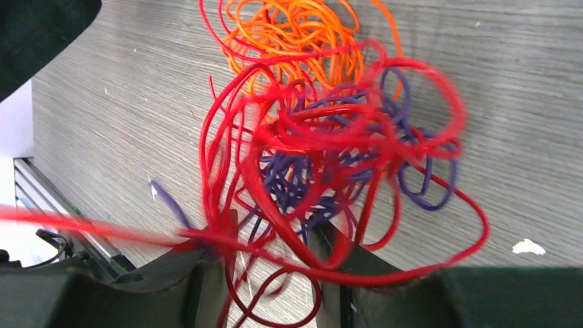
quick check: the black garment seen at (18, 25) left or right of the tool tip The answer is left.
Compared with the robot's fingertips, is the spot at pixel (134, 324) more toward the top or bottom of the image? The spot at pixel (134, 324) is nearer the bottom of the image than the robot's fingertips.
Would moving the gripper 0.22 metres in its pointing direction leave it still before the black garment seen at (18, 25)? No.
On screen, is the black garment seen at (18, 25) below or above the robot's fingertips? In the photo, the black garment seen at (18, 25) is above the robot's fingertips.
